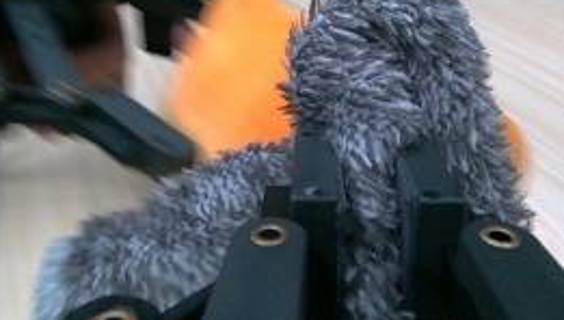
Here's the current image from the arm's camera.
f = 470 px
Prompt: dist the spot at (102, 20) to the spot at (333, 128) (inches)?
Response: 6.8 inches

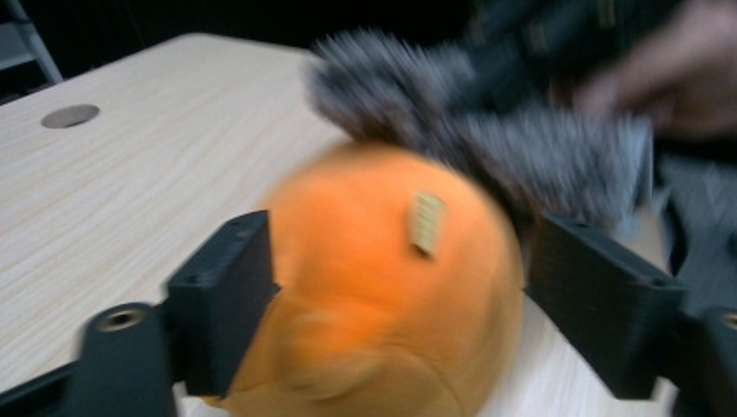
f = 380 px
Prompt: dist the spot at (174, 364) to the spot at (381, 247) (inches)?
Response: 2.6 inches

